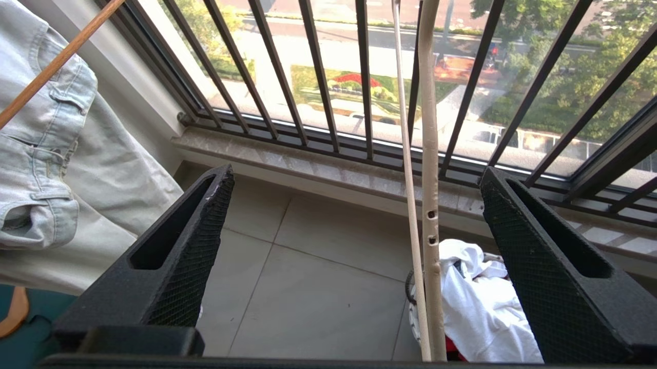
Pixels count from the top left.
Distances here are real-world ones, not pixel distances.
A straight line from the spot at pixel [395, 287] to the spot at pixel [373, 266] would be 0.4 ft long.
Measured from the camera, the spot at pixel [464, 324] is 3.0 ft away.
The distance of the spot at pixel [59, 175] from the spot at pixel [464, 324] is about 3.2 ft.
